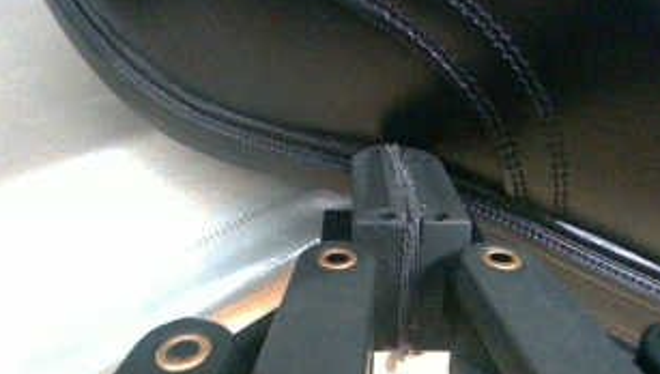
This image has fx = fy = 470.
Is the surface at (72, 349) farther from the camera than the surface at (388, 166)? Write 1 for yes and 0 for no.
1
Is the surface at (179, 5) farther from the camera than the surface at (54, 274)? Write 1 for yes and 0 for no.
0
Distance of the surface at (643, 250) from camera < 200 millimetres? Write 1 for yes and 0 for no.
1
